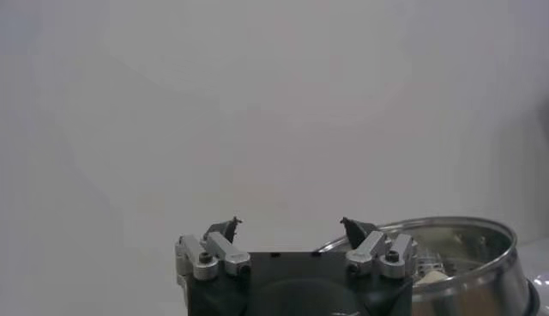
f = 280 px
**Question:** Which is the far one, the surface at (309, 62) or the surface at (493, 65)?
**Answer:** The surface at (493, 65)

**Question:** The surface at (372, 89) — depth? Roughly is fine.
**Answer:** 756 mm

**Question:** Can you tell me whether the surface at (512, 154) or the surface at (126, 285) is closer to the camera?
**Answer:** The surface at (126, 285)

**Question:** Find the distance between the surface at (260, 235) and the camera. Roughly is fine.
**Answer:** 686 mm

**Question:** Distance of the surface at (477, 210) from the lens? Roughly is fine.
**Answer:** 804 mm

